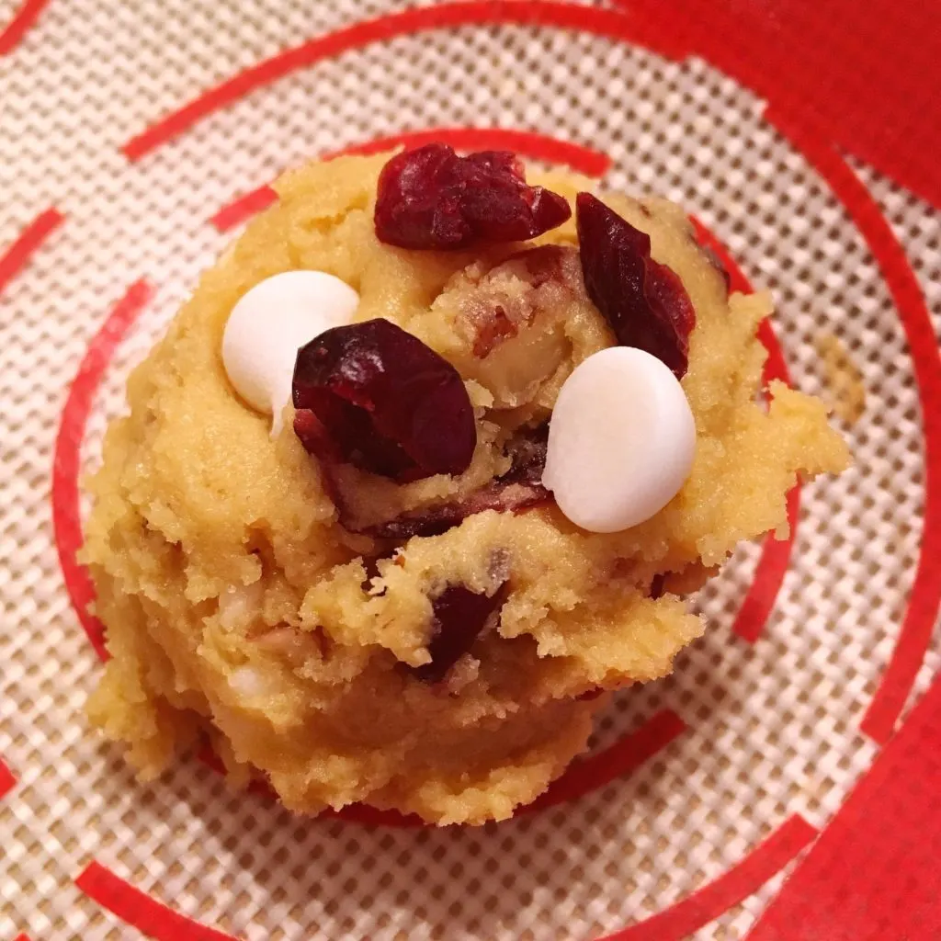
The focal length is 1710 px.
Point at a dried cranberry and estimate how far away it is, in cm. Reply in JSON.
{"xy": [461, 200], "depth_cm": 11.0}
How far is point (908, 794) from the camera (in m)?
0.12
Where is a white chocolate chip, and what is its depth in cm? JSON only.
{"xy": [618, 440], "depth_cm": 10.5}
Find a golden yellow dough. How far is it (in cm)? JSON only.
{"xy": [300, 578], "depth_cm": 10.9}
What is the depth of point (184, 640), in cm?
11.5
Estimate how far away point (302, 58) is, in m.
0.15
